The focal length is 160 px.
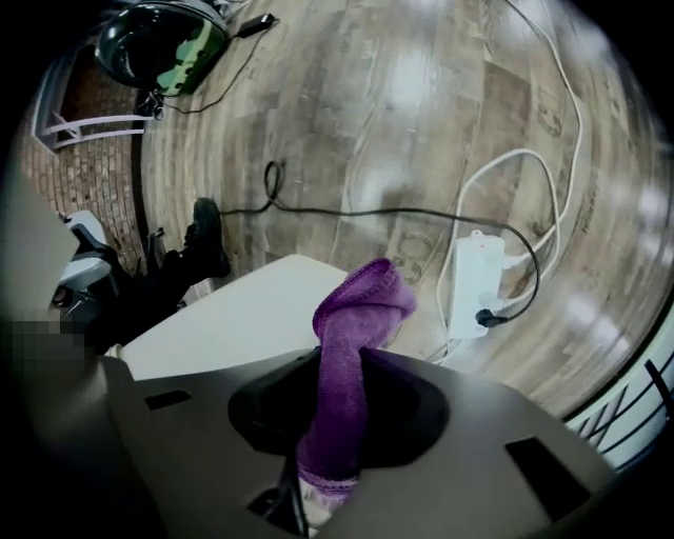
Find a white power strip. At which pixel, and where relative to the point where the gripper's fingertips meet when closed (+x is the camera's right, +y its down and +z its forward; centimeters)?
(474,279), offset (23.9, -3.9, 12.1)

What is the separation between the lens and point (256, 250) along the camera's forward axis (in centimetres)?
41.9

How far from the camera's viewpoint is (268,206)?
35.1cm

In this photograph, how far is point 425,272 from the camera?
28.4 cm

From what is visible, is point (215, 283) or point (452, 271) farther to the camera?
point (215, 283)

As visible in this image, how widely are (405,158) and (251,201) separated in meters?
0.366

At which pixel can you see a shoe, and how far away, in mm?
[202, 237], 391 mm

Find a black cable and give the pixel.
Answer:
(275,184)

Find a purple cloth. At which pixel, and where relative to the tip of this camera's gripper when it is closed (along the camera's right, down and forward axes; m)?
(363,306), offset (0.023, -0.029, -0.003)

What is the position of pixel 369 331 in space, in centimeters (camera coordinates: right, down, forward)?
(1.9, 3.8, 9.8)

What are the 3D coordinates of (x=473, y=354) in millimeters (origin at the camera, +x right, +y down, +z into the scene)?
(343, 214, 312)

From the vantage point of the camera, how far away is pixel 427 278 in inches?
11.32

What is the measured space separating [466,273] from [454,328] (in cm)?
12.7

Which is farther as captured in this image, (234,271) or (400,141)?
(234,271)

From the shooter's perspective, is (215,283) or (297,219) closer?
(297,219)

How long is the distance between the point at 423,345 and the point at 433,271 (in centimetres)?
20.3

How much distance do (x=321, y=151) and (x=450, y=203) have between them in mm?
250

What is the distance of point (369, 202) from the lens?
0.273 meters

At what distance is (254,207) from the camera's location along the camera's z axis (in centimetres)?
36.6

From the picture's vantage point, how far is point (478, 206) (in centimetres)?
20.6

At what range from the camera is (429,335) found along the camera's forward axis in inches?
13.16
